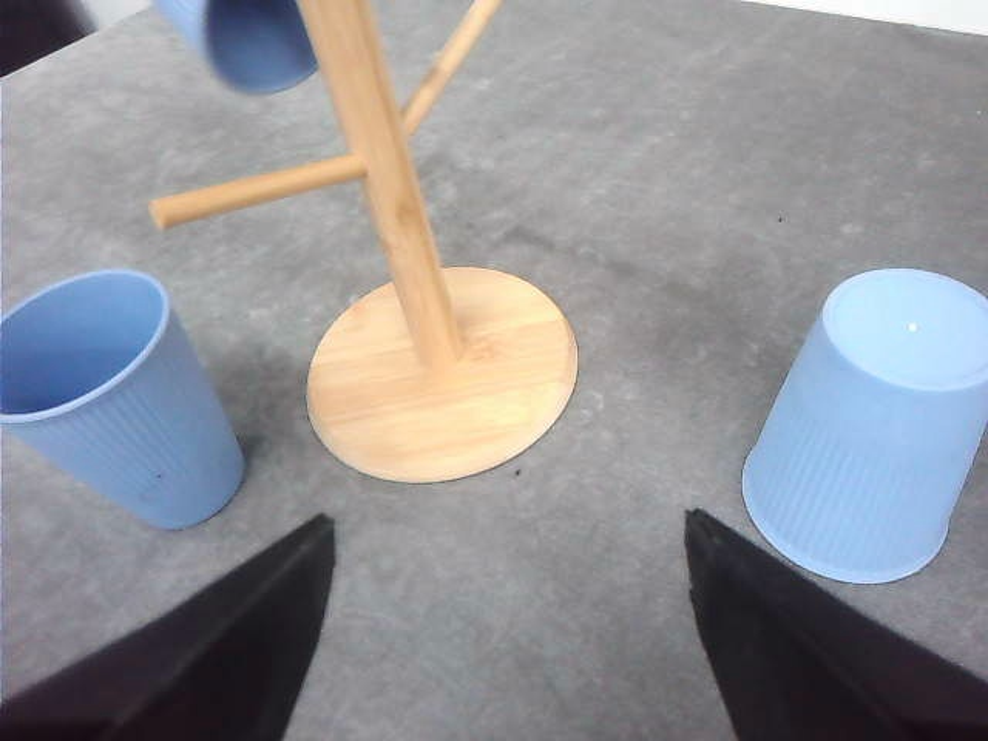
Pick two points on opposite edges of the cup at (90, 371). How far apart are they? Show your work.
True size ~ 12.1 cm
Edge pixels: (49, 287), (165, 527)
Size in the image = sqrt((165 - 49)**2 + (527 - 287)**2) = 267 px
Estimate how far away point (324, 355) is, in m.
0.394
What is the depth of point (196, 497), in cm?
33.1
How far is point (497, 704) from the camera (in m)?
0.273
